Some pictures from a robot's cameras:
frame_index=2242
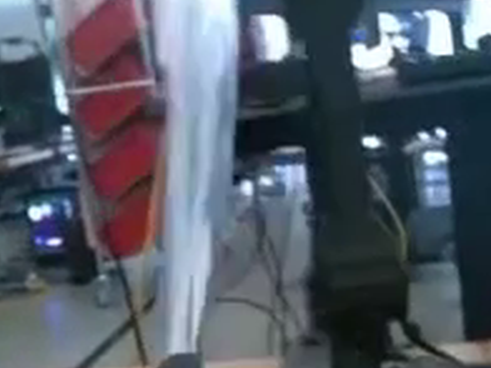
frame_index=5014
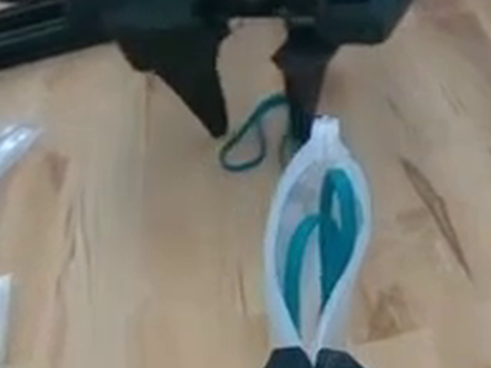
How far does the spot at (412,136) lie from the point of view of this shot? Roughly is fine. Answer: It's about 45 cm away.
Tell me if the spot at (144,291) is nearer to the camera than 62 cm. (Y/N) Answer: Y
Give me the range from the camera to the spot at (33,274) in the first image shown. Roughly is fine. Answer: Approximately 491 cm.
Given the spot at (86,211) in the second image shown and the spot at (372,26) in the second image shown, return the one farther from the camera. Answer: The spot at (86,211) in the second image shown is further.
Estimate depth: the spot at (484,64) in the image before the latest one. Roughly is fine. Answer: Around 105 cm.
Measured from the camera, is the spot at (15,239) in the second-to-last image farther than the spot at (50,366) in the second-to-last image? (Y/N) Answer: Y
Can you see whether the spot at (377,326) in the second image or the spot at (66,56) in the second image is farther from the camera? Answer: The more distant is the spot at (66,56) in the second image.
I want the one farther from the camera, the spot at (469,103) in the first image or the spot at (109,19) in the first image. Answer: Probably the spot at (109,19) in the first image.
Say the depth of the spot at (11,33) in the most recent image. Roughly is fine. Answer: The depth is 66 cm.
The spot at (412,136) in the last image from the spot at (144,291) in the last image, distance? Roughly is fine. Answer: Roughly 17 cm.
